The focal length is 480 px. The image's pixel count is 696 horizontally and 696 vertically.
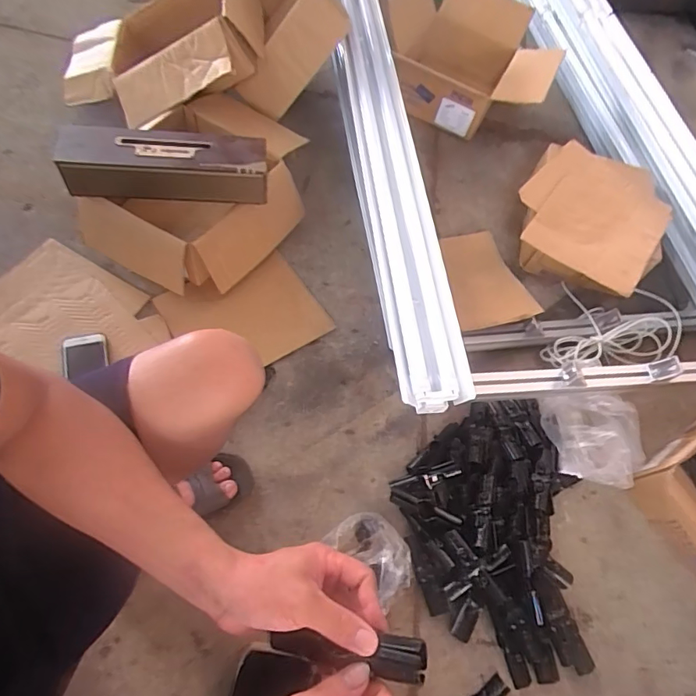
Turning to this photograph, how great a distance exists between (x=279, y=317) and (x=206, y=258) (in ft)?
0.646

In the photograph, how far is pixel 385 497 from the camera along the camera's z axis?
893mm

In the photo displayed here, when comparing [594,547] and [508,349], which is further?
[508,349]

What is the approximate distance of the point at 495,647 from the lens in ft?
2.558

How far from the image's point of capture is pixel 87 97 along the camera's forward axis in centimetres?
142.1

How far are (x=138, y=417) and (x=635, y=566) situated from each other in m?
0.913

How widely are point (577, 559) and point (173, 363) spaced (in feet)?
2.651

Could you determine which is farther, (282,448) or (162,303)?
(162,303)

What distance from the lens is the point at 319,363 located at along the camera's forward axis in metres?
1.022

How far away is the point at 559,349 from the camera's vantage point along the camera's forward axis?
107.8 cm

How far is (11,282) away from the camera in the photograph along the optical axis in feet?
3.607

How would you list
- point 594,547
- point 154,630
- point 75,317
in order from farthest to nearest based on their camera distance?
point 75,317 → point 594,547 → point 154,630

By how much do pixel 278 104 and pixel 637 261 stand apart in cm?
99.7

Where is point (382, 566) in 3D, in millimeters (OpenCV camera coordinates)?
(58, 364, 798)

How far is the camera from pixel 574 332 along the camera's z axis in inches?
42.23

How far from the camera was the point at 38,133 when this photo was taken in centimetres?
141.5

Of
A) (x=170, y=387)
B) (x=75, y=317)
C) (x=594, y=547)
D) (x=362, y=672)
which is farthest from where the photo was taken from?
(x=75, y=317)

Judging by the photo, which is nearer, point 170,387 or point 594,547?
point 170,387

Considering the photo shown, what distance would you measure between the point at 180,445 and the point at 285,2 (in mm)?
1640

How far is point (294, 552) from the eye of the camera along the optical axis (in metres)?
0.416

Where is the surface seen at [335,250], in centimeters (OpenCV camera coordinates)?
(-3.1, -23.7, 117.2)

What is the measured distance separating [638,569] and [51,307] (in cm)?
130.1

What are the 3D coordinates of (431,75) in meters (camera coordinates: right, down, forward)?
(0.232, -0.763, 1.341)
